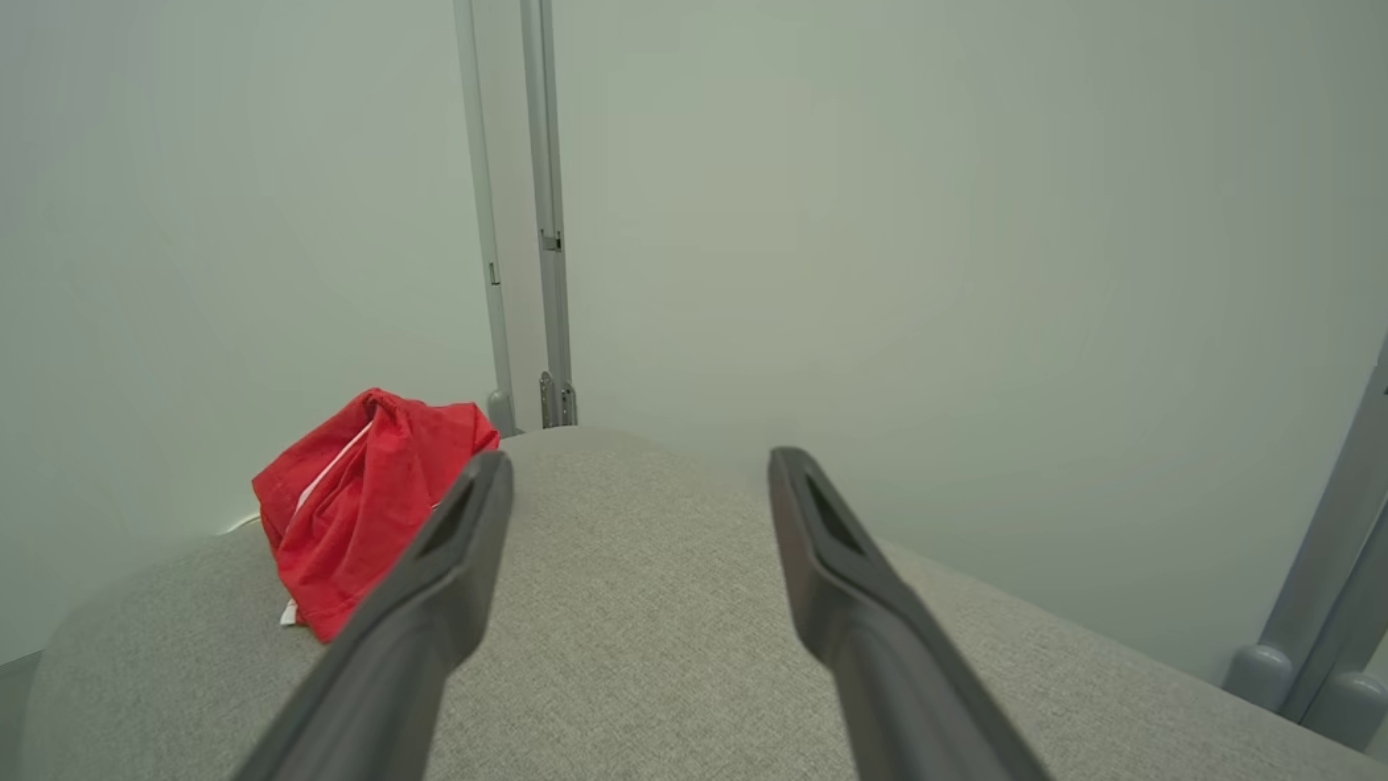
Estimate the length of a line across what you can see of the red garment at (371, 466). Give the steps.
Real span ≈ 12.8 cm
Opposite edges: (279, 574), (425, 404)
Span in the image = √((425 − 279)² + (574 − 404)²) = 224 px
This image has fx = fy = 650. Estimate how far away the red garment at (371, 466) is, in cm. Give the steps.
Distance from the camera = focal length × real span ÷ span in the image = 650 × 12.8 ÷ 224 = 37.1 cm
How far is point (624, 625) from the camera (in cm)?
35.1
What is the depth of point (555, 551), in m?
0.42
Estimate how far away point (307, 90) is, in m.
0.72
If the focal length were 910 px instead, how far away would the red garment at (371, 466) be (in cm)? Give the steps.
Distance from the camera = focal length × real span ÷ span in the image = 910 × 12.8 ÷ 224 = 52.0 cm
